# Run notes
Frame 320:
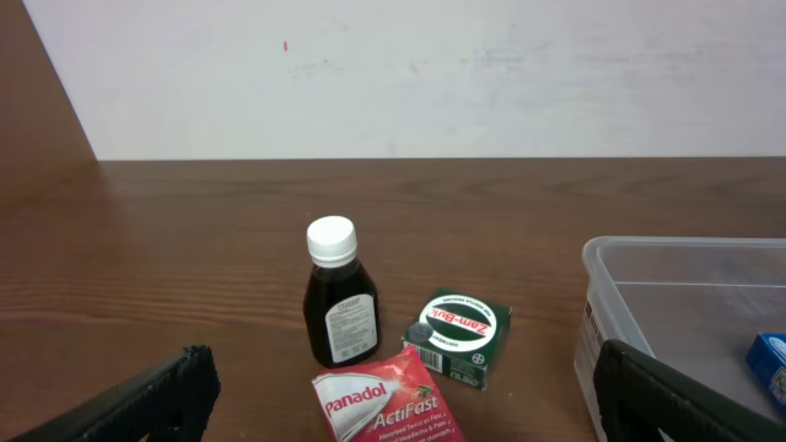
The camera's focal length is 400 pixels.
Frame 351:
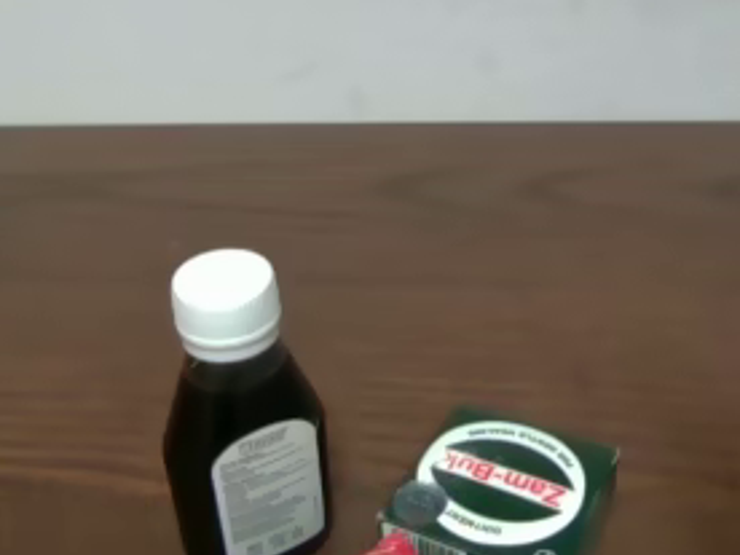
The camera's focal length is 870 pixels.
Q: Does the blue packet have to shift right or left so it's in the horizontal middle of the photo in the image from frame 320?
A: Left.
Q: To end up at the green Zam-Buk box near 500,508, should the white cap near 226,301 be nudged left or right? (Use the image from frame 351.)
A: Right.
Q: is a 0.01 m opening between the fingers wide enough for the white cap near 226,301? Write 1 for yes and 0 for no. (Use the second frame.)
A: 0
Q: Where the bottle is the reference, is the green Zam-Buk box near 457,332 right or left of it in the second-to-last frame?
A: Right.
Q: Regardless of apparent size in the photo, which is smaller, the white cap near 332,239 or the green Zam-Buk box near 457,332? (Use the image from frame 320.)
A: The white cap.
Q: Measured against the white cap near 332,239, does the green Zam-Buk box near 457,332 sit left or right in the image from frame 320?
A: Right.
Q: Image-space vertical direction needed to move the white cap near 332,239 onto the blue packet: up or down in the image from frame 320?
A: Down.
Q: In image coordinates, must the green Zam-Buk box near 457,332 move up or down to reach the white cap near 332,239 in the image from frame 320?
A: Up.
